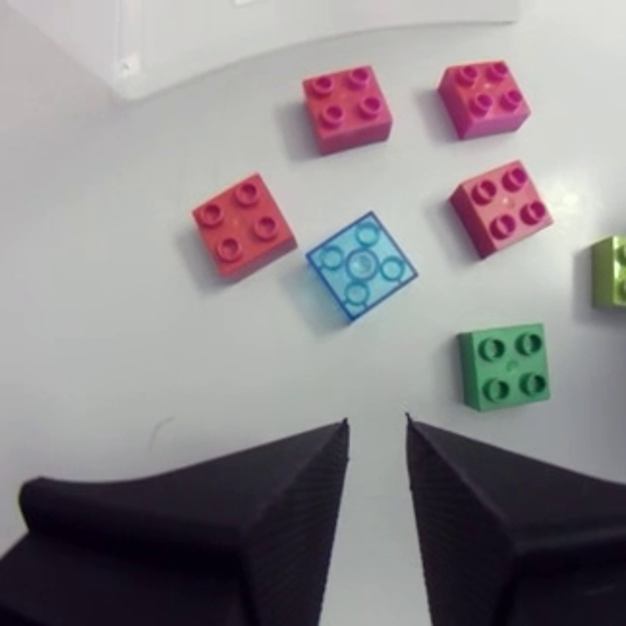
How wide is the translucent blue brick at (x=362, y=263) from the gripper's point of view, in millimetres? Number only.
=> 31
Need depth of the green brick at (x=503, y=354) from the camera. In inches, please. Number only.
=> 6
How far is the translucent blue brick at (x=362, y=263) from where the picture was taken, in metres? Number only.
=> 0.17
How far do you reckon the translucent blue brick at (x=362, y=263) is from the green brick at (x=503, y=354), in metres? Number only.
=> 0.06
